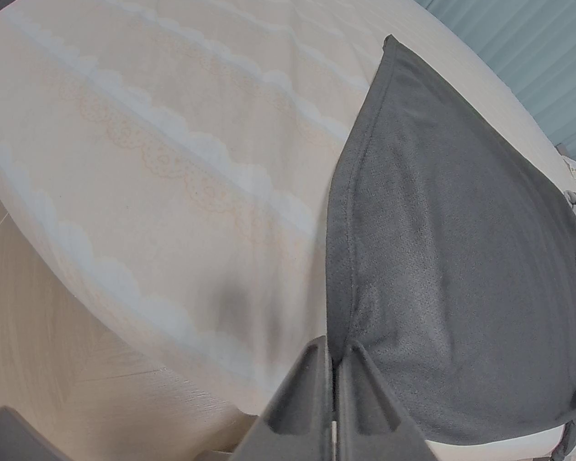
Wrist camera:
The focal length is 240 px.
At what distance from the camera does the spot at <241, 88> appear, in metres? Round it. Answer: I'd say 0.14 m.
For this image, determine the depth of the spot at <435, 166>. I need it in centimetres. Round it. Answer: It's about 18 cm away.
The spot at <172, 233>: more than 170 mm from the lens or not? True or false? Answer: False
